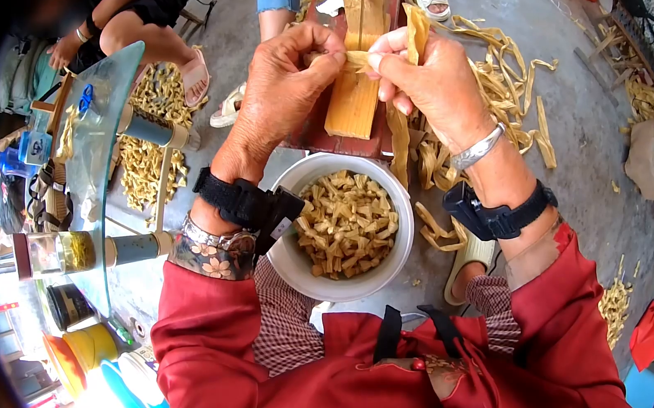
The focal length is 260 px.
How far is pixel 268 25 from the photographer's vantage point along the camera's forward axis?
0.54 metres

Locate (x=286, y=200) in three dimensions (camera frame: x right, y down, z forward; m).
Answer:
(-0.039, -0.003, 0.241)

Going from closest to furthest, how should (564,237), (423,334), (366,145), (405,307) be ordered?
(564,237), (366,145), (423,334), (405,307)

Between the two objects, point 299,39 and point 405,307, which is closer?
point 299,39

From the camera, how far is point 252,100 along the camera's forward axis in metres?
0.18

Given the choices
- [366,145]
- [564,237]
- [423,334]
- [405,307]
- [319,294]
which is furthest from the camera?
[405,307]

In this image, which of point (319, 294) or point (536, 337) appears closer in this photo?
point (536, 337)

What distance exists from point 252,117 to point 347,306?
620mm

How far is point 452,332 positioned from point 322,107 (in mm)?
361

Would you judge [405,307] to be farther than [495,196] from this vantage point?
Yes

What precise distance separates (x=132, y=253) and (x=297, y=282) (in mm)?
495

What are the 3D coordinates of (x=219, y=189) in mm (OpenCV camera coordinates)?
(-85, -11, 189)

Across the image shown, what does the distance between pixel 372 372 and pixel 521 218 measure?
20.1cm

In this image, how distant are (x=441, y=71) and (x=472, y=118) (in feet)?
0.14

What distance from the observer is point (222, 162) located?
0.19 metres

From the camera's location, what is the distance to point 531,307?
0.17m

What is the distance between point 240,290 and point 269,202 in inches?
3.37

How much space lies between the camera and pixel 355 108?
0.759 ft

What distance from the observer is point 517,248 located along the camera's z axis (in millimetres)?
177

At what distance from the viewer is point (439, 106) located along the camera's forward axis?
0.16m

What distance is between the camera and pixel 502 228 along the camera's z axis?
180mm

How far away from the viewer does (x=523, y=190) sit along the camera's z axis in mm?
156

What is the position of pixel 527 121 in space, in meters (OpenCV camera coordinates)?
(0.610, -0.258, 0.573)
